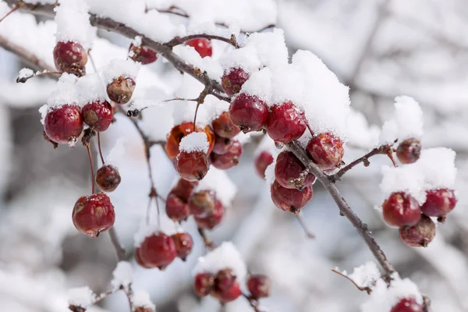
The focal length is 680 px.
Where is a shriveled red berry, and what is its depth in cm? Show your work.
Location: (184, 132)
Edge pixels: (166, 143), (212, 130)
Size in pixels = sqrt((212 - 166)**2 + (143 - 130)**2) = 48 px
Real size ~ 1.5 cm
Depth = focal length * real size / size in pixels = 680 * 1.5 / 48 = 21.2 cm
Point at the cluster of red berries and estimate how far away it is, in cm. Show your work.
Location: (411, 208)
Edge pixels: (411, 139), (420, 246)
Size in pixels = sqrt((420 - 411)**2 + (246 - 139)**2) = 107 px
Real size ~ 3.0 cm
Depth = focal length * real size / size in pixels = 680 * 3.0 / 107 = 19.1 cm
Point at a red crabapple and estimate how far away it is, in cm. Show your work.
Location: (93, 214)
Edge pixels: (78, 230), (109, 198)
Size in pixels = sqrt((109 - 78)**2 + (230 - 198)**2) = 45 px
Real size ~ 1.2 cm
Depth = focal length * real size / size in pixels = 680 * 1.2 / 45 = 18.1 cm
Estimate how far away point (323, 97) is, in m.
0.185
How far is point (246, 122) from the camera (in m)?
0.176
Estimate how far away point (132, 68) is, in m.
0.191
